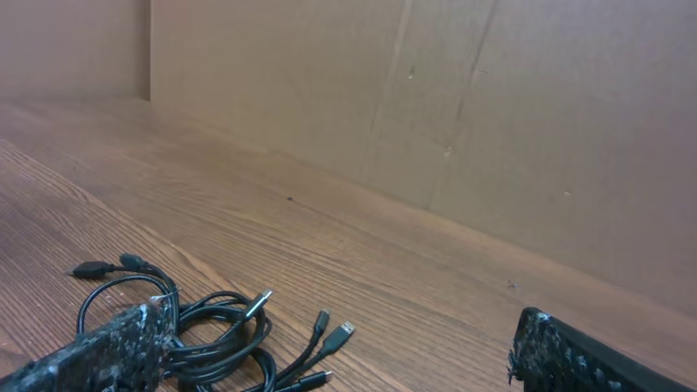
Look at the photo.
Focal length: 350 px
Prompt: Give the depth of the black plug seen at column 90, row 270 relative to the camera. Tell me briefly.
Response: Depth: 34.9 cm.

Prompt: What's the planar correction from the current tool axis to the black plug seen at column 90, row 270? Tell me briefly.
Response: The gripper should go 25.5 cm left and 14.3 cm down.

